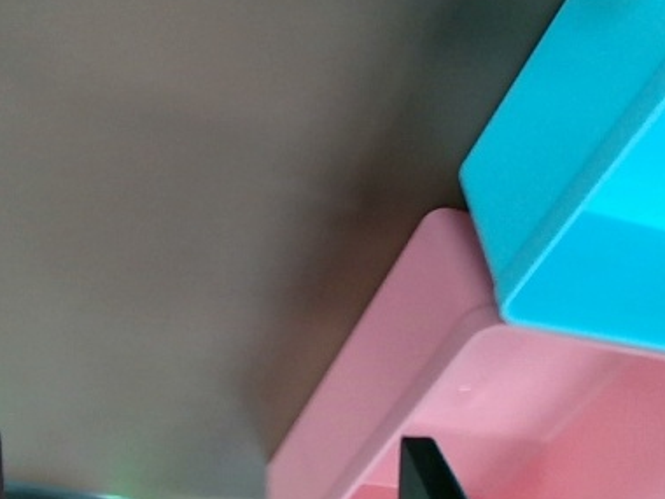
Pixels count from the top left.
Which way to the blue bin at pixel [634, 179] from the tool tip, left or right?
right
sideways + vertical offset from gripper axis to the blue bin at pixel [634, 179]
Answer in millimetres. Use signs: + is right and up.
[239, 47]
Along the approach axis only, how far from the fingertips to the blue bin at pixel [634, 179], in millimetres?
238
